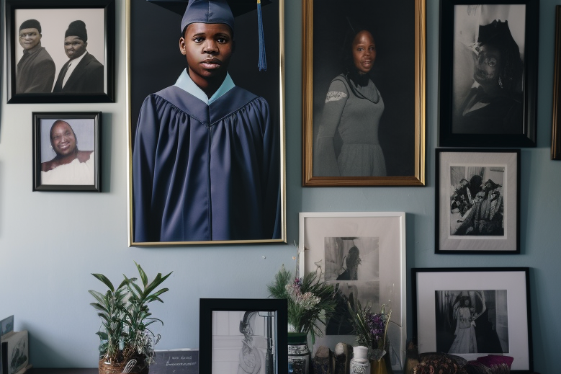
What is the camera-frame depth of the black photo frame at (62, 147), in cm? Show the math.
Edges: (66, 112), (66, 191)
Physical size parallel to the image plane: about 32.3 cm
Apparent size = 191 - 112 = 79 px
Focal length: about 600 px
Distance = focal length * physical size / apparent size = 600 * 32.3 / 79 = 245.3 cm
